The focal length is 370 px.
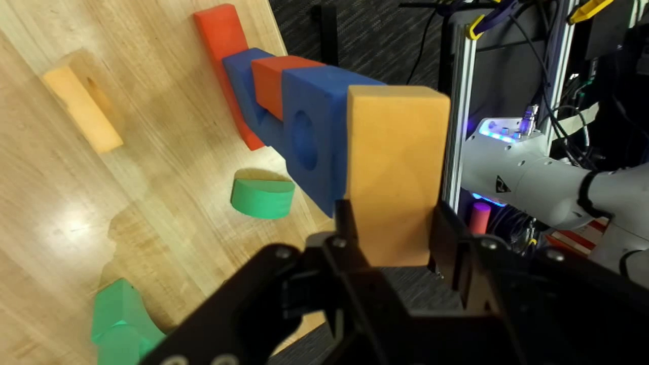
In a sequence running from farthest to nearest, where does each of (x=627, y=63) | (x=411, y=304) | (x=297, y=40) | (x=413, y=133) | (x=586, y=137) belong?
(x=411, y=304) > (x=297, y=40) > (x=627, y=63) > (x=586, y=137) > (x=413, y=133)

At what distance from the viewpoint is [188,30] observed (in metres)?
0.39

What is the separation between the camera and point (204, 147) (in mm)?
444

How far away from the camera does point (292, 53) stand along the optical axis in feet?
4.70

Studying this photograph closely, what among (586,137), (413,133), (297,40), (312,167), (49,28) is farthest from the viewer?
(297,40)

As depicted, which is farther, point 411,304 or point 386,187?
point 411,304

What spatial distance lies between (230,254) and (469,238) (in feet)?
1.44

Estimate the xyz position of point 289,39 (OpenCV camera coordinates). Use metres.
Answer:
(-0.133, -0.540, 1.406)

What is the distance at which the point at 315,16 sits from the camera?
1.41m

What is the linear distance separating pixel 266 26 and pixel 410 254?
0.34 metres

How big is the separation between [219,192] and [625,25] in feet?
3.08

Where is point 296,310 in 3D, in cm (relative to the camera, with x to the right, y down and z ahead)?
(-0.9, 4.1, 11.8)

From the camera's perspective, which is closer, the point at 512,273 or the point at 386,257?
the point at 512,273

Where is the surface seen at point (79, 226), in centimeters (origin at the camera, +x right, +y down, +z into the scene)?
(-27.8, 5.0, 42.2)

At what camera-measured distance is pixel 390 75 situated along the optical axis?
167.8cm

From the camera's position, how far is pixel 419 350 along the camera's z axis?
0.07 m

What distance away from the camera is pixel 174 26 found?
378 millimetres

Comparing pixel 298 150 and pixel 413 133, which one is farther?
pixel 298 150

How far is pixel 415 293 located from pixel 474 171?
2016mm

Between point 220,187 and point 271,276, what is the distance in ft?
1.27

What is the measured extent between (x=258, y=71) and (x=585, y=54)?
0.81 m

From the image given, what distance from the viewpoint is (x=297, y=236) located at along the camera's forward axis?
0.56 meters

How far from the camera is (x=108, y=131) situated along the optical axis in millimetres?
325
